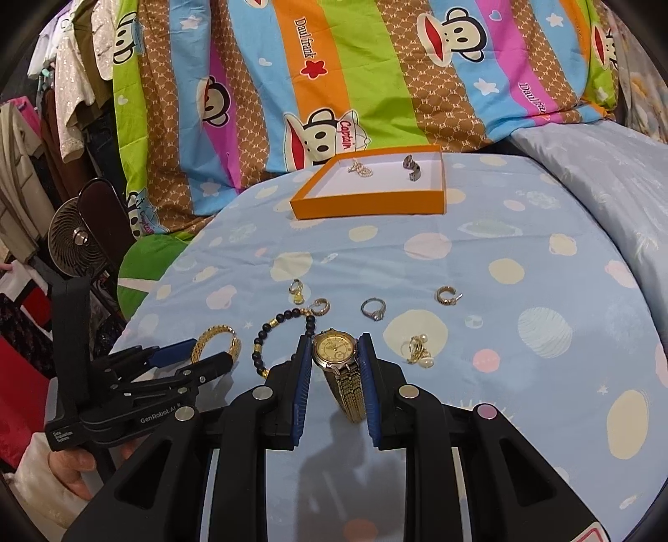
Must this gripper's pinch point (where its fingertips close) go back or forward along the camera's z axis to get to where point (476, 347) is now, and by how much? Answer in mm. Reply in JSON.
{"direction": "forward", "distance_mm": 30}

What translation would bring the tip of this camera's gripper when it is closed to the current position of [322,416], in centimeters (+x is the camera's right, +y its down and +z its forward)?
(-1.0, 5.5, 2.9)

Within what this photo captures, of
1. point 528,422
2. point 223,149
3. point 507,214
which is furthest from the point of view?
point 223,149

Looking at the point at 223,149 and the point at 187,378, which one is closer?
the point at 187,378

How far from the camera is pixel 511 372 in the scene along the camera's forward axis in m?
0.136

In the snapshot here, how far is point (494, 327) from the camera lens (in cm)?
16.4

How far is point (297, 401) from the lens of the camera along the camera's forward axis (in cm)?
7.6

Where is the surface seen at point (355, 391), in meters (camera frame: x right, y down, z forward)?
(0.010, 0.056, 0.123)

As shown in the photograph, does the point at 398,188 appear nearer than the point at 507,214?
No

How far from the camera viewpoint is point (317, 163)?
0.575 m

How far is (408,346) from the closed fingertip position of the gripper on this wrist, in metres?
0.072

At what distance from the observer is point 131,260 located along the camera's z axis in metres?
0.527

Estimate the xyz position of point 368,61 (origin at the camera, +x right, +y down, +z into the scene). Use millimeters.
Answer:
(82, -549, 471)

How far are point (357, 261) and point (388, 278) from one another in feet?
0.141

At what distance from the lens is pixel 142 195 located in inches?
20.74

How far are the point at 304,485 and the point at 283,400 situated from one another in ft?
0.339

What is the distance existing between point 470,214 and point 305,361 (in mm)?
263

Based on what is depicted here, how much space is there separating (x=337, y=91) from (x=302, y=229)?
1.431ft

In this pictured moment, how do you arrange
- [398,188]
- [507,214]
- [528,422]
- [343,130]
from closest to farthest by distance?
[528,422], [507,214], [398,188], [343,130]

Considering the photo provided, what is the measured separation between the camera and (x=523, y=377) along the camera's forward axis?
0.130m

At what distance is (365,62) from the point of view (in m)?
0.474

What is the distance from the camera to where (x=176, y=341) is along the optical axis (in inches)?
10.01

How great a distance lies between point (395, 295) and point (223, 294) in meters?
0.201

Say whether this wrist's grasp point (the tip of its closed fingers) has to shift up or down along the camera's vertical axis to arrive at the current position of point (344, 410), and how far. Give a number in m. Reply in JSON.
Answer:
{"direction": "down", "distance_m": 0.039}

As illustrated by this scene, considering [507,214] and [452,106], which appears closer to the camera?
[507,214]

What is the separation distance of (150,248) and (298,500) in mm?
665

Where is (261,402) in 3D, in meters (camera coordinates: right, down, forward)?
(-0.022, 0.037, 0.070)
